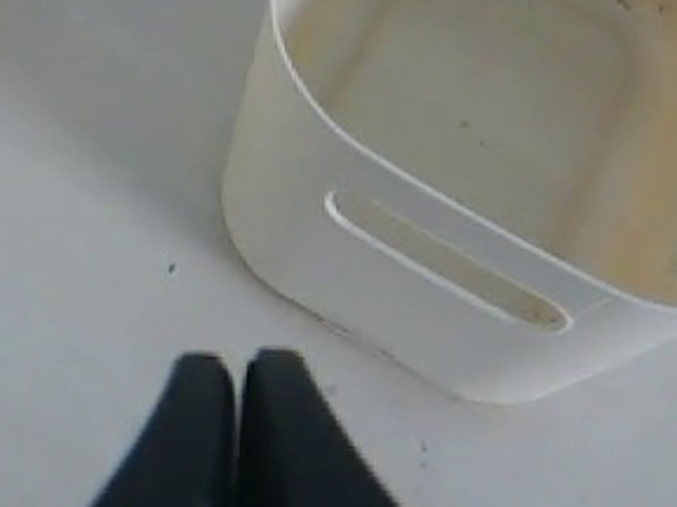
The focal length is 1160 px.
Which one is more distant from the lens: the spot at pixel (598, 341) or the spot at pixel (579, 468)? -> The spot at pixel (579, 468)
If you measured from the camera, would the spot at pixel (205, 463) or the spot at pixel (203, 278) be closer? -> The spot at pixel (205, 463)
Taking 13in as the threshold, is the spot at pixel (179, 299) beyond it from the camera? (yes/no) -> Yes
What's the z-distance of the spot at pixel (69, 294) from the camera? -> 17.2in
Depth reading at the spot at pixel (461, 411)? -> 18.1in
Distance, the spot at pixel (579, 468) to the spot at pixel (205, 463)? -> 15.3in
